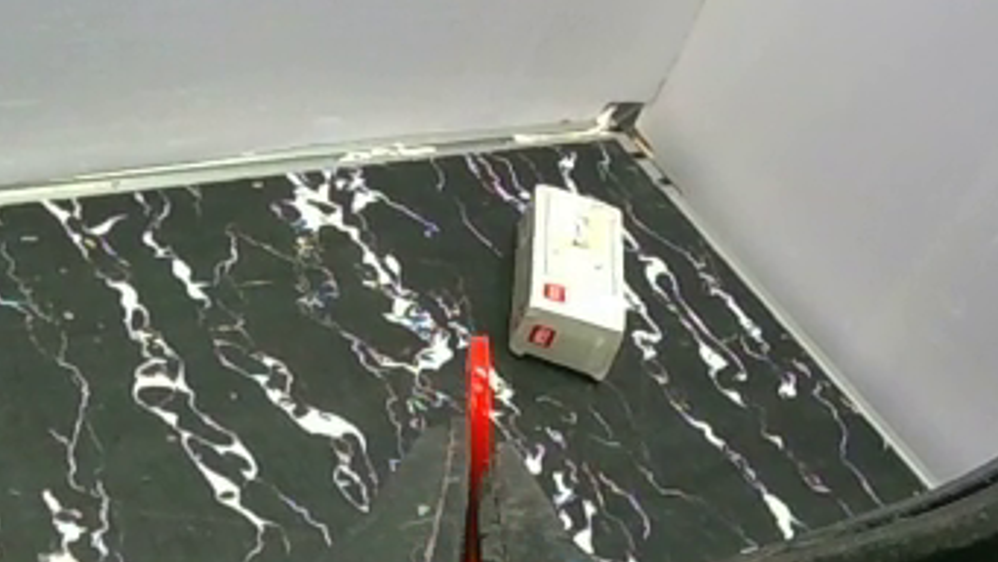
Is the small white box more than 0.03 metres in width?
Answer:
yep
